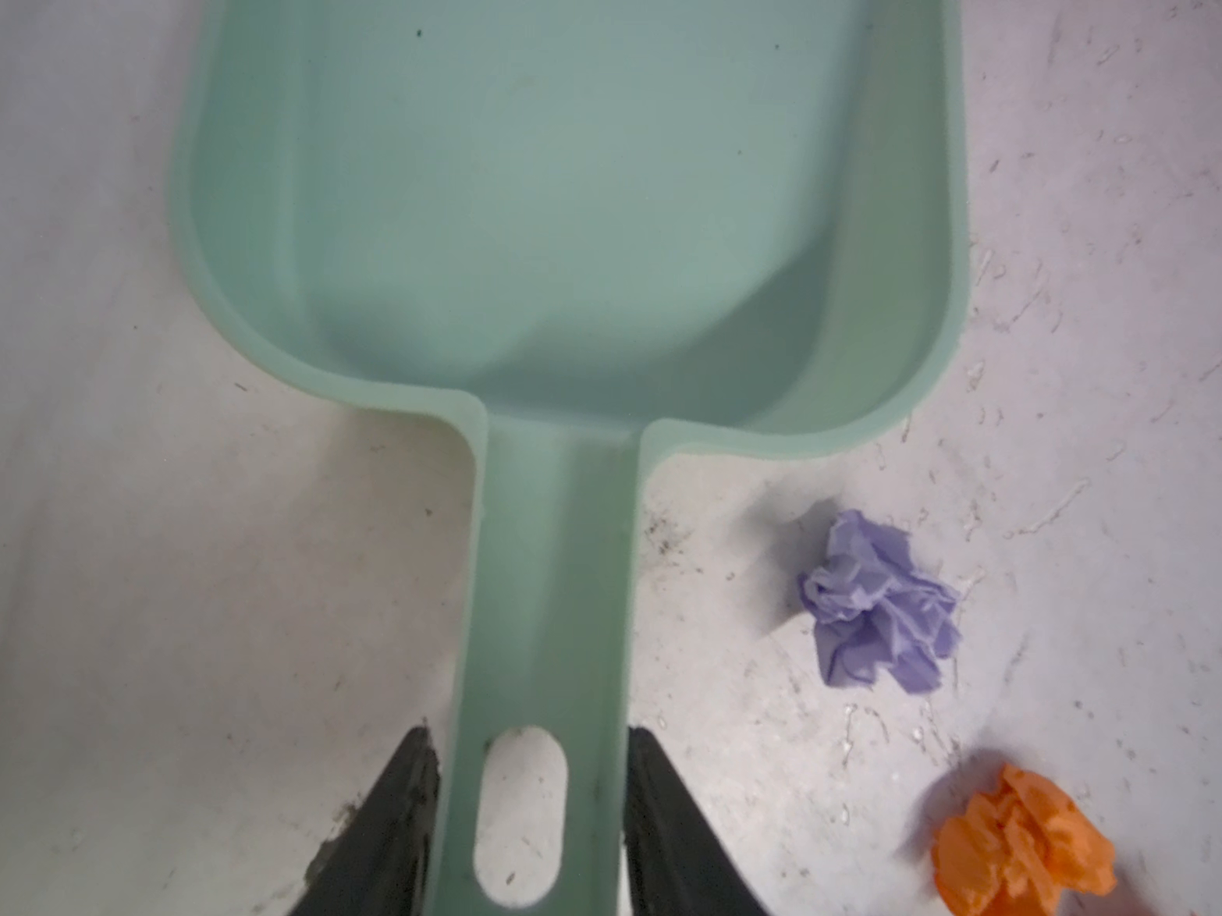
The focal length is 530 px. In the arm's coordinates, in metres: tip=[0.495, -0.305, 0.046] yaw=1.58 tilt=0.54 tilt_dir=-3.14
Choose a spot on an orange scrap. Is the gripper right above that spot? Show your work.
Orange scrap: pixel (1024, 846)
Spot straight below the gripper: (531, 715)
Offset right in the image: about 0.103 m
Offset up in the image: about -0.023 m
Image right, in the arm's axes = (cos(yaw), sin(yaw)) = (cos(1.58), sin(1.58)) = (-0.009, 1.000)
Image up, in the arm's axes = (-sin(yaw), cos(yaw)) = (-1.000, -0.009)
Move = offset right * image right + offset up * image up = 0.103 * (-0.009, 1.000) + (-0.023) * (-1.000, -0.009) = (0.022, 0.103) m
New position = tip + move = (0.495, -0.305) + (0.022, 0.103) = (0.517, -0.202) m
Length of the move = sqrt(0.022^2 + 0.103^2) = 0.105 m
Lined up (within 0.02 m)? 0.105 >= 0.02, so no
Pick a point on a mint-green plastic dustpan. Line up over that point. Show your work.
Mint-green plastic dustpan: pixel (598, 229)
Spot straight below the gripper: (531, 715)
Offset right in the image: about 0.016 m
Offset up in the image: about 0.102 m
Image right, in the arm's axes = (cos(yaw), sin(yaw)) = (cos(1.58), sin(1.58)) = (-0.009, 1.000)
Image up, in the arm's axes = (-sin(yaw), cos(yaw)) = (-1.000, -0.009)
Move = offset right * image right + offset up * image up = 0.016 * (-0.009, 1.000) + 0.102 * (-1.000, -0.009) = (-0.102, 0.015) m
New position = tip + move = (0.495, -0.305) + (-0.102, 0.015) = (0.393, -0.290) m
Length of the move = sqrt((-0.102)^2 + 0.015^2) = 0.103 m
Lined up already (within 0.02 m)? 0.103 >= 0.02, so no
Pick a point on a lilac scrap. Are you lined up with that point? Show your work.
Lilac scrap: pixel (879, 606)
Spot straight below the gripper: (531, 715)
Offset right in the image: about 0.068 m
Offset up in the image: about 0.024 m
Image right, in the arm's axes = (cos(yaw), sin(yaw)) = (cos(1.58), sin(1.58)) = (-0.009, 1.000)
Image up, in the arm's axes = (-sin(yaw), cos(yaw)) = (-1.000, -0.009)
Move = offset right * image right + offset up * image up = 0.068 * (-0.009, 1.000) + 0.024 * (-1.000, -0.009) = (-0.025, 0.068) m
New position = tip + move = (0.495, -0.305) + (-0.025, 0.068) = (0.470, -0.237) m
Length of the move = sqrt((-0.025)^2 + 0.068^2) = 0.072 m
Lined up (within 0.02 m)? 0.072 >= 0.02, so no
